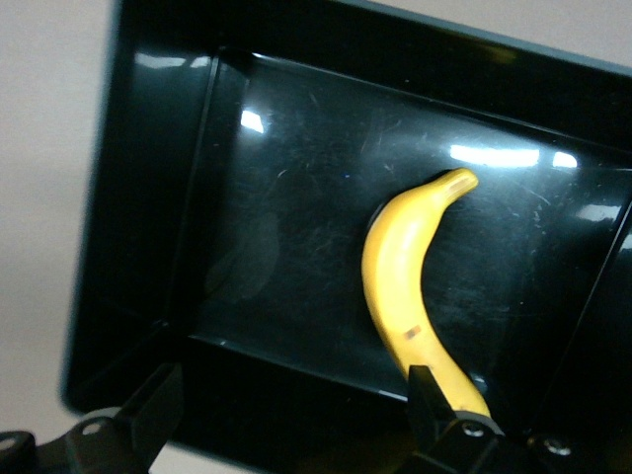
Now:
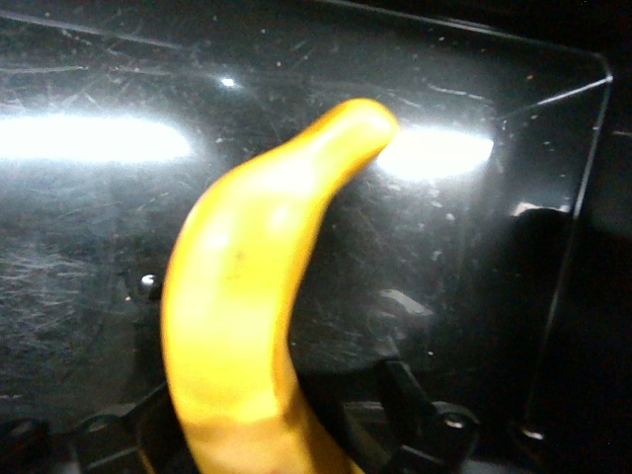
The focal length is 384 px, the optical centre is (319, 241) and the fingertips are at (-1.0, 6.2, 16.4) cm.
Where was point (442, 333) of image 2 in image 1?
[530, 293]
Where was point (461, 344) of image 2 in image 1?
[539, 299]
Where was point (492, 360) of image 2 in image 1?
[555, 311]
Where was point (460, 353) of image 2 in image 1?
[538, 304]
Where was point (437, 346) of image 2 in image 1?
[526, 299]
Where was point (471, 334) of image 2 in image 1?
[546, 295]
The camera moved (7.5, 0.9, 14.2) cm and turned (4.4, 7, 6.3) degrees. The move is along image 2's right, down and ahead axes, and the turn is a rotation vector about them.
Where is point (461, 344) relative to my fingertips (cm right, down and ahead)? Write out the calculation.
Match in image 1: (539, 299)
Lens distortion: small
Corrected for the turn = (539, 299) rotated by (-4.4, -7, -6.3) degrees = (489, 304)
Disparity in y = 304 − 344 = -40 px
Pixels from centre = 304 − 241 = 63 px
Depth = (focal length × move down − pixels from centre × move ahead) ÷ disparity = (384 × 0.9 − 63 × 14.2) ÷ (-40) = (345.6 − 894.6) ÷ (-40) = -549 ÷ (-40) = 13.7 cm
Right of the camera = (x − centre x) × depth ÷ focal length = (461 − 319) × 13.7 ÷ 384 = 5.1 cm
Down from the camera = (y − centre y) × depth ÷ focal length = (344 − 241) × 13.7 ÷ 384 = 3.7 cm
Offset = (right, down, depth) − fingertips = (5.1, 3.7, 13.7) − (-1.0, 6.2, 16.4) = (6.1, -2.5, -2.7) cm
Is that point where the fingertips would close? no
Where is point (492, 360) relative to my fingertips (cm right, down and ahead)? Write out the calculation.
Match in image 1: (555, 311)
Lens distortion: small
Corrected for the turn = (555, 311) rotated by (-4.4, -7, -6.3) degrees = (505, 314)
Disparity in y = 314 − 360 = -46 px
Pixels from centre = 314 − 241 = 73 px
Depth = (focal length × move down − pixels from centre × move ahead) ÷ disparity = (384 × 0.9 − 73 × 14.2) ÷ (-46) = (345.6 − 1036.6) ÷ (-46) = -691 ÷ (-46) = 15.0 cm
Right of the camera ≈ 6.9 cm
Down from the camera ≈ 4.8 cm
Offset = (right, down, depth) − fingertips = (6.9, 4.8, 15.0) − (-1.0, 6.2, 16.4) = (7.9, -1.4, -1.4) cm
Is that point where the fingertips would close? no
